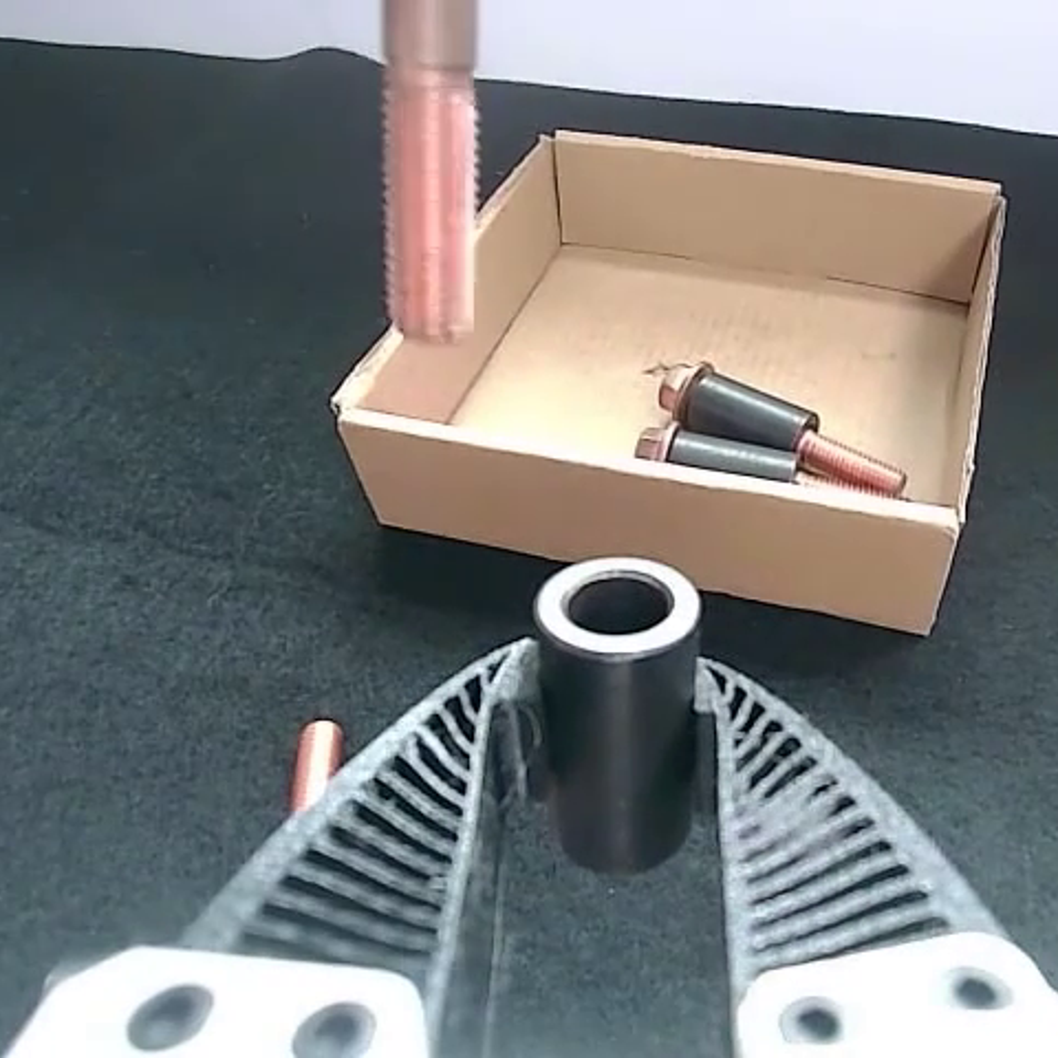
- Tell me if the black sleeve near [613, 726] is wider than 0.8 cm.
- Yes.
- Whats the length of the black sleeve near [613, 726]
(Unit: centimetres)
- Roughly 3.9 cm.
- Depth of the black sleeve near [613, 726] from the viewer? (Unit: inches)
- Roughly 4.4 in.
